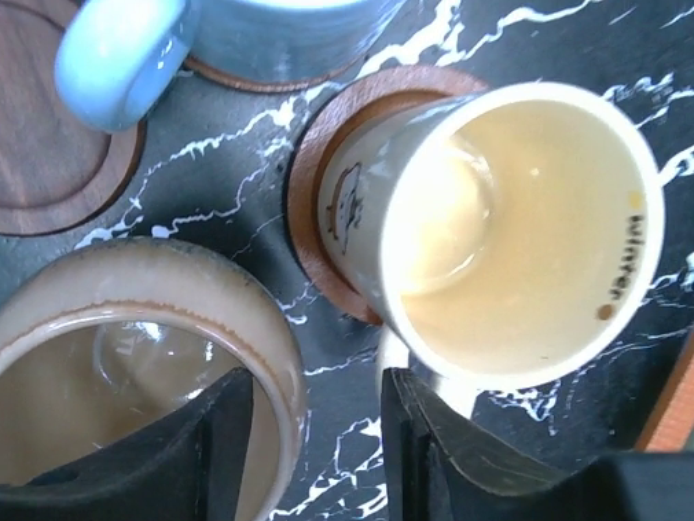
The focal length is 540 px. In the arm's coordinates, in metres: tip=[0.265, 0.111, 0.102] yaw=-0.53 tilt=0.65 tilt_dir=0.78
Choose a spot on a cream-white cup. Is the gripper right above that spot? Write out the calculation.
Cream-white cup: at (492, 220)
Where the gripper would land: (301, 344)
Gap right in the picture ≈ 0.087 m
Gap up in the picture ≈ 0.035 m
Picture right, in the arm's axes = (cos(yaw), sin(yaw)) = (cos(-0.53), sin(-0.53)) = (0.863, -0.506)
Picture up, in the arm's axes = (-sin(yaw), cos(yaw)) = (0.506, 0.863)
Move = gap right × picture right + gap up × picture up = 0.087 × (0.863, -0.506) + 0.035 × (0.506, 0.863) = (0.093, -0.014) m
New position = tip + move = (0.265, 0.111) + (0.093, -0.014) = (0.358, 0.097) m
Distance to move = √(0.093² + (-0.014)²) = 0.094 m
Lined up (within 0.02 m)? 0.094 ≥ 0.02, so no
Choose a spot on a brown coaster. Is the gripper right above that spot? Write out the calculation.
Brown coaster: at (2, 158)
Where the gripper would land: (301, 344)
Gap right in the picture ≈ -0.100 m
Gap up in the picture ≈ 0.057 m
Picture right, in the arm's axes = (cos(yaw), sin(yaw)) = (cos(-0.53), sin(-0.53)) = (0.863, -0.506)
Picture up, in the arm's axes = (-sin(yaw), cos(yaw)) = (0.506, 0.863)
Move = gap right × picture right + gap up × picture up = -0.100 × (0.863, -0.506) + 0.057 × (0.506, 0.863) = (-0.057, 0.100) m
New position = tip + move = (0.265, 0.111) + (-0.057, 0.100) = (0.208, 0.211) m
Distance to move = √((-0.057)² + 0.100²) = 0.115 m
Lined up (within 0.02 m)? 0.115 ≥ 0.02, so no
